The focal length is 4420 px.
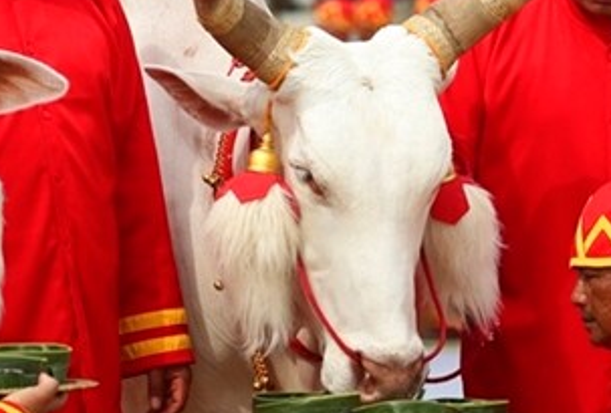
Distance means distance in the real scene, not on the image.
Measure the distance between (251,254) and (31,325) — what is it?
511mm

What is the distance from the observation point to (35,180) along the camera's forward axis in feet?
32.0

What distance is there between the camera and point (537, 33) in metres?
10.2

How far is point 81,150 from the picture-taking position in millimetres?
9853

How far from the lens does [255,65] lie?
32.2 ft

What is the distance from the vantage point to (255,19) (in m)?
9.82

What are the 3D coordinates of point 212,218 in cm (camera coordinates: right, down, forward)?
(-21, 3, 1001)

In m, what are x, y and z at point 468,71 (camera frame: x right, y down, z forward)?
(0.38, -0.31, 10.24)

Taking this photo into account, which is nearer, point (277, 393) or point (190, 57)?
point (277, 393)

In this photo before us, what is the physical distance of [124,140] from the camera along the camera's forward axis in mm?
10149

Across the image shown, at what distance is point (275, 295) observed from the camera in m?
9.79

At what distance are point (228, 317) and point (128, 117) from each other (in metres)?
0.69

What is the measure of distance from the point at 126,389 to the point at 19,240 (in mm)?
1126

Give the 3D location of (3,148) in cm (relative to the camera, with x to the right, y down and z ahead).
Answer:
(-67, -13, 975)

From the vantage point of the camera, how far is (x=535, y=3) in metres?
10.3

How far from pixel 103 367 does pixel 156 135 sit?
4.11 ft

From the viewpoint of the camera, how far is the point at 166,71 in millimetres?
10108

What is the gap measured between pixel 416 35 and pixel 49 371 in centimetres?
147

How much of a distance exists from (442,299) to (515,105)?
62 cm
